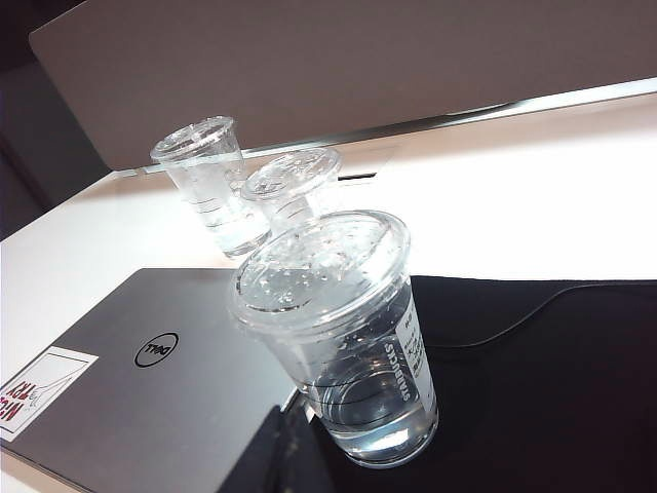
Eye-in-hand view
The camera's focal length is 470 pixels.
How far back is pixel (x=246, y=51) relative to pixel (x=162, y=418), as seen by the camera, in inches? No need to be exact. Around 15 in
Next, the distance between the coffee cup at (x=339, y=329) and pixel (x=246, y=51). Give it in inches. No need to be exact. Around 25 in
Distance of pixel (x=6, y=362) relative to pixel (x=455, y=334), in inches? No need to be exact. Around 20 in
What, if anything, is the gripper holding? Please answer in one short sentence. The gripper does not appear to be holding anything.
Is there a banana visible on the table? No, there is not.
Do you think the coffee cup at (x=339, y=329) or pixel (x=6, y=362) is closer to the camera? The coffee cup at (x=339, y=329)
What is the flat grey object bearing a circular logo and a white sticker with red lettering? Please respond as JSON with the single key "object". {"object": "laptop"}
